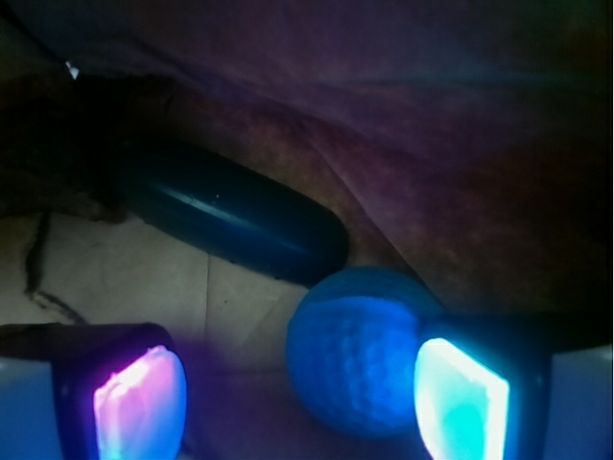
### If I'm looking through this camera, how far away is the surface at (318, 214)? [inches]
3.4 in.

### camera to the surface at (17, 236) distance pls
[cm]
About 8.5 cm.

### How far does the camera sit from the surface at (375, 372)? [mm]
Somewhere near 66 mm.

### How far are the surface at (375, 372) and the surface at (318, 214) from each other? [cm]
Roughly 4.2 cm in a straight line.

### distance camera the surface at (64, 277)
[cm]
It's about 8.5 cm away.

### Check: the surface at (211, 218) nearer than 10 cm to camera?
Yep

